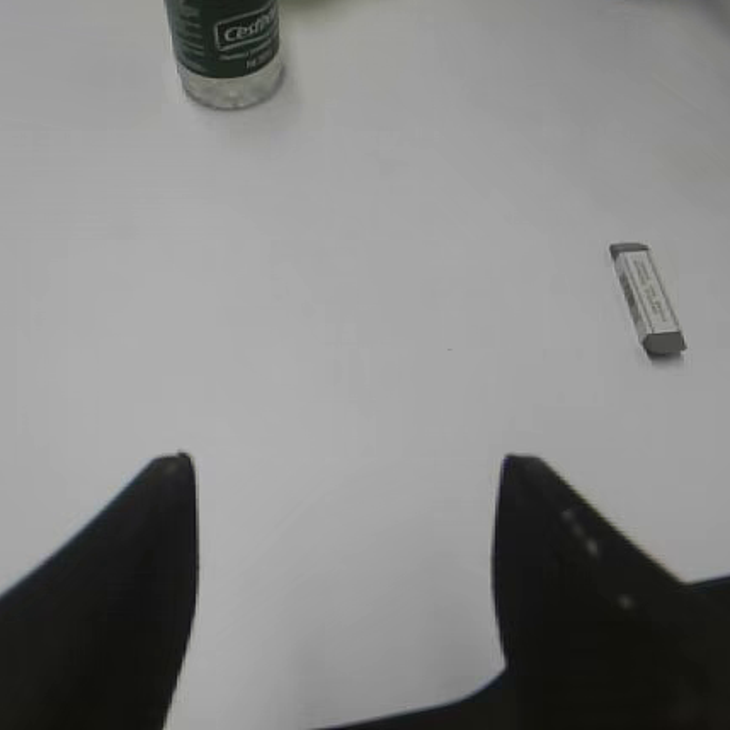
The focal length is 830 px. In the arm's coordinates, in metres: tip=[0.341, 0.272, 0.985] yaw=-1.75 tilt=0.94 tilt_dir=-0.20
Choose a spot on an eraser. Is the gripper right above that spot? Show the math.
Eraser: at (637, 271)
Where the gripper would land: (317, 719)
Gap right in the image ~ 0.151 m
Gap up in the image ~ 0.192 m
Image right, in the arm's axes = (cos(yaw), sin(yaw)) = (cos(-1.75), sin(-1.75)) = (-0.178, -0.984)
Image up, in the arm's axes = (-sin(yaw), cos(yaw)) = (0.984, -0.178)
Move = gap right * image right + gap up * image up = 0.151 * (-0.178, -0.984) + 0.192 * (0.984, -0.178) = (0.162, -0.183) m
New position = tip + move = (0.341, 0.272) + (0.162, -0.183) = (0.503, 0.089) m
Distance to move = sqrt(0.162**2 + (-0.183)**2) = 0.244 m
Lined up (within 0.02 m)? 0.244 >= 0.02, so no
